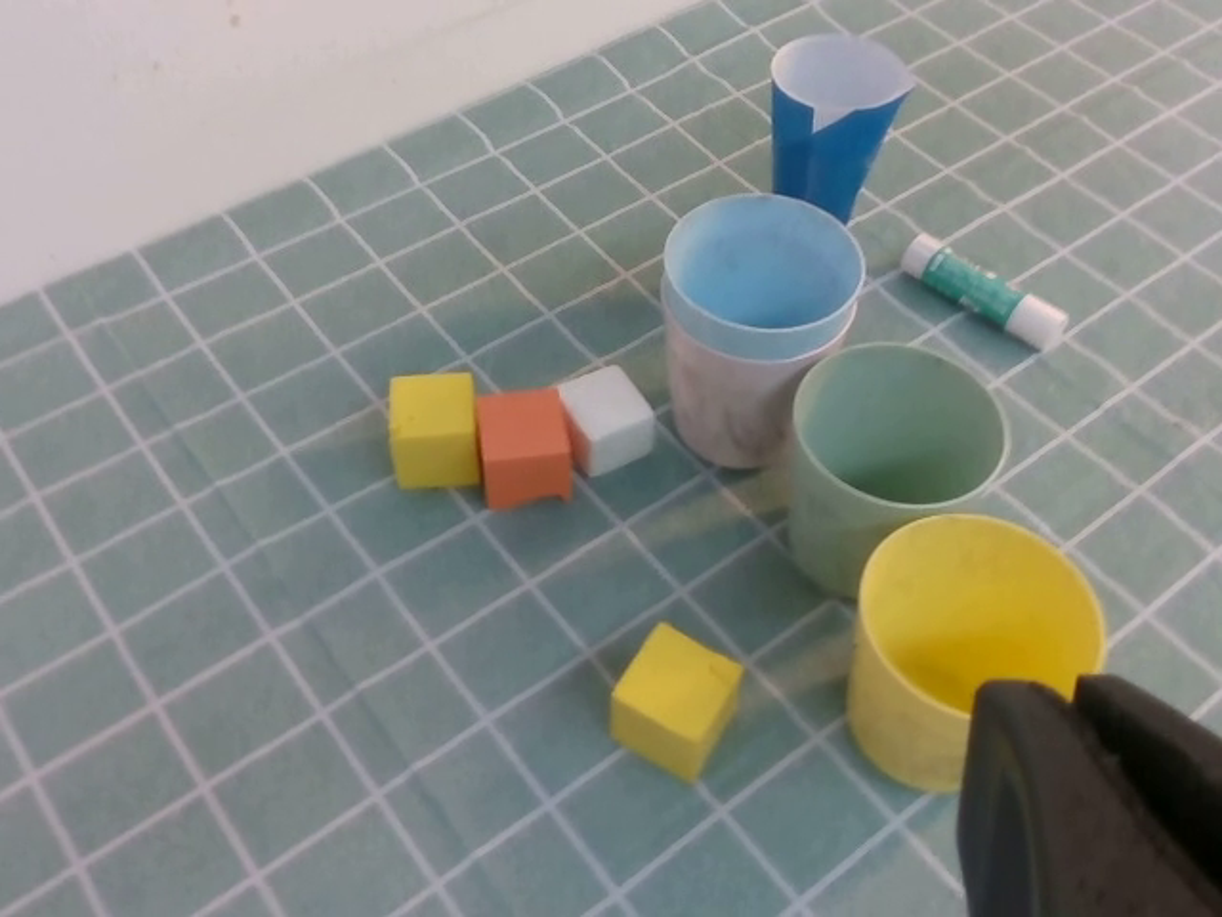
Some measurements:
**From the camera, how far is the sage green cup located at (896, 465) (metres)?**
About 0.486 metres.

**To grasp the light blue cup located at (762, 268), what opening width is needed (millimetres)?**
I'd say 77 millimetres.

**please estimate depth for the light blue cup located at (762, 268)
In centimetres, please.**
It's 48.5 centimetres away.

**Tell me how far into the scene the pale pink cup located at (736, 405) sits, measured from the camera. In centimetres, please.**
That's 46.3 centimetres.

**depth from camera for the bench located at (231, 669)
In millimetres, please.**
Estimated at 449 millimetres.

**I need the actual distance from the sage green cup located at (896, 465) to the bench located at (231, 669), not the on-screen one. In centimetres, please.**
27.8 centimetres

